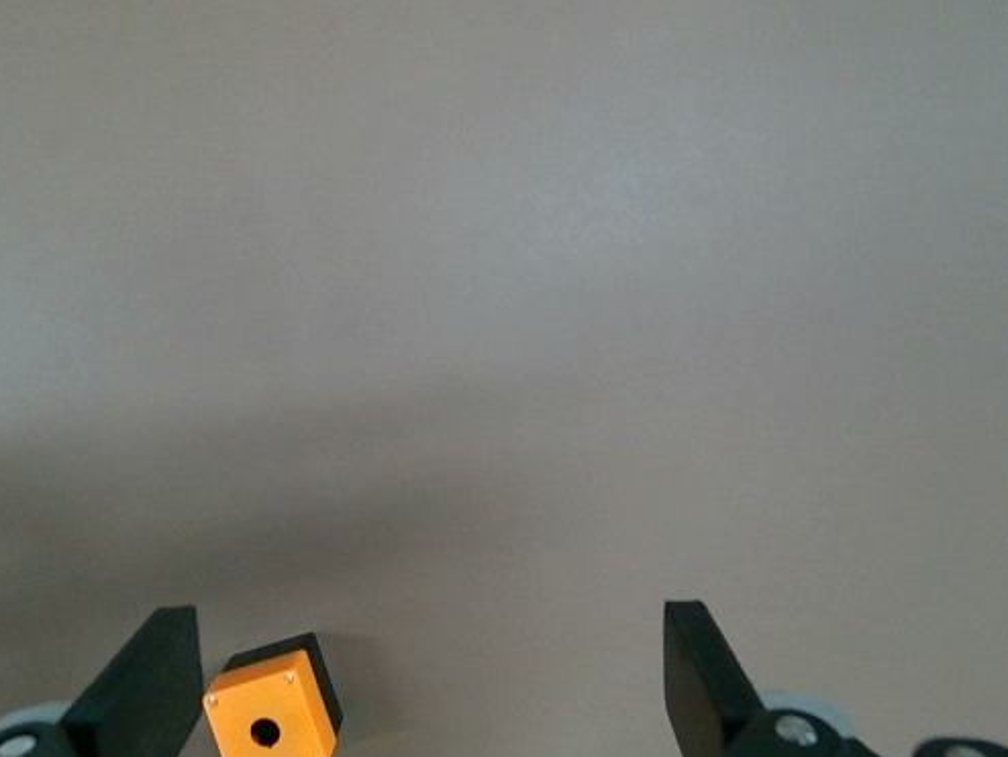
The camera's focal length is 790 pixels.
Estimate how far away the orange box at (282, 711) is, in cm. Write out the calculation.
Physical size ~ 8.7 cm
Endpoints: (215, 734), (333, 695)
Apparent size = sqrt((333 - 215)**2 + (734 - 695)**2) = 124 px
Depth = focal length * physical size / apparent size = 790 * 8.7 / 124 = 55.4 cm
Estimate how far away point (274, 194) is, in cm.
60.1
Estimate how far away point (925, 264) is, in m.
0.599
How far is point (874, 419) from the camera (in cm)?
60.6
